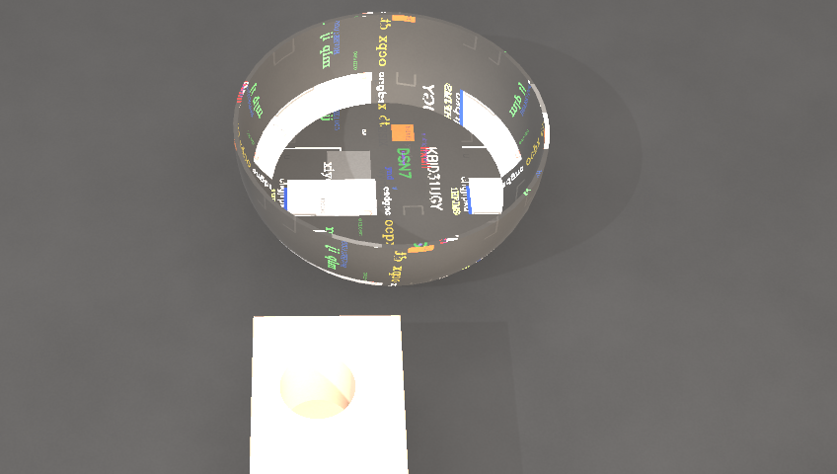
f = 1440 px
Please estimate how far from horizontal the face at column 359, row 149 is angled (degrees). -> about 0 deg
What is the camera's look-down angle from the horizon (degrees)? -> about 52 deg
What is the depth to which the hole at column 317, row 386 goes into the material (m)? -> about 0.028m
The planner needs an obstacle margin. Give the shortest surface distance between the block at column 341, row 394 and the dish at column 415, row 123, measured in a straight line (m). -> about 0.026m
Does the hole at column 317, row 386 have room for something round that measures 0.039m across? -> nope
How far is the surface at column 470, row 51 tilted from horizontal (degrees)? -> about 86 deg
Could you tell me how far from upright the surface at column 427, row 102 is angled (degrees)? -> about 36 deg
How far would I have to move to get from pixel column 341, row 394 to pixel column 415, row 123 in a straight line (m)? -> about 0.139m
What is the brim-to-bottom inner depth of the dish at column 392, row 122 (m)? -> about 0.037m
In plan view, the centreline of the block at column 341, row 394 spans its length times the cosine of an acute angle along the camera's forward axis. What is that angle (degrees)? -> about 7 deg
